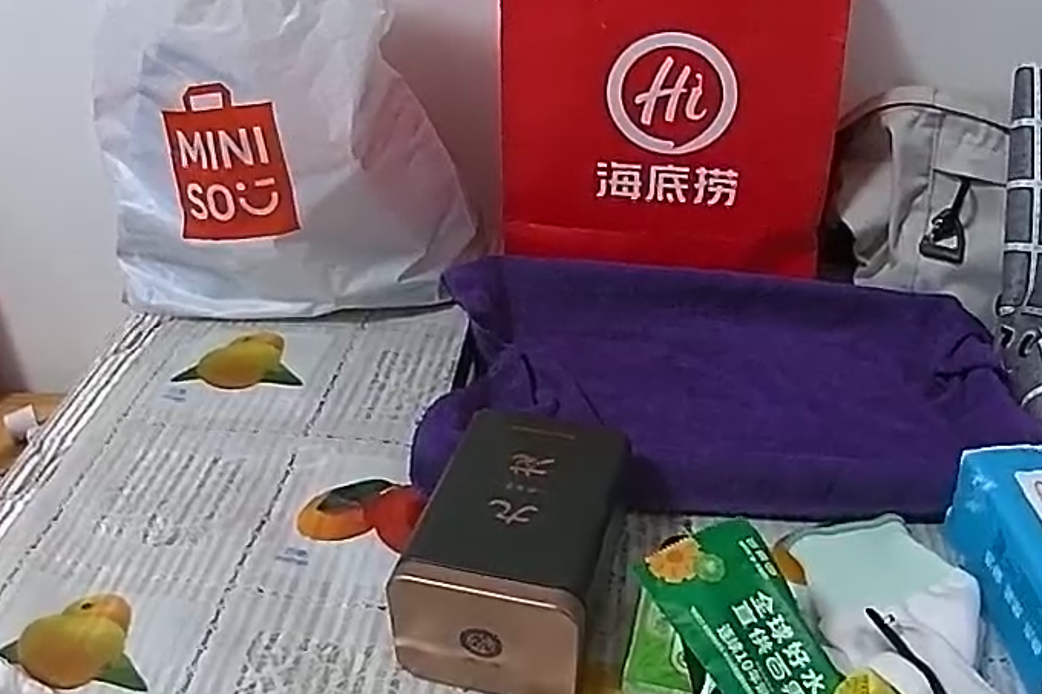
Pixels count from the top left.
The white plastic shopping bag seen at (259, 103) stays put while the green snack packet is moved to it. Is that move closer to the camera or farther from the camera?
farther
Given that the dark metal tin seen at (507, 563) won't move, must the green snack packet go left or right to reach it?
left
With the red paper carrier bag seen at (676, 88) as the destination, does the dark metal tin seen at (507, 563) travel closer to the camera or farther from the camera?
farther
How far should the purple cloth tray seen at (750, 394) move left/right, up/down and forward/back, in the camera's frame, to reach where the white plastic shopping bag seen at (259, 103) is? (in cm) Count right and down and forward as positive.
(-29.2, -16.8, -8.5)
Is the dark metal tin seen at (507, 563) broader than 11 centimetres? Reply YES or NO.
NO
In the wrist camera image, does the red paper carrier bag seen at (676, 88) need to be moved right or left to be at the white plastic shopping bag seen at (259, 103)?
left
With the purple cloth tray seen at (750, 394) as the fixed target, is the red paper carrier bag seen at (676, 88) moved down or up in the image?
down
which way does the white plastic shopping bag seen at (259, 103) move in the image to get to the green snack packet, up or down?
down
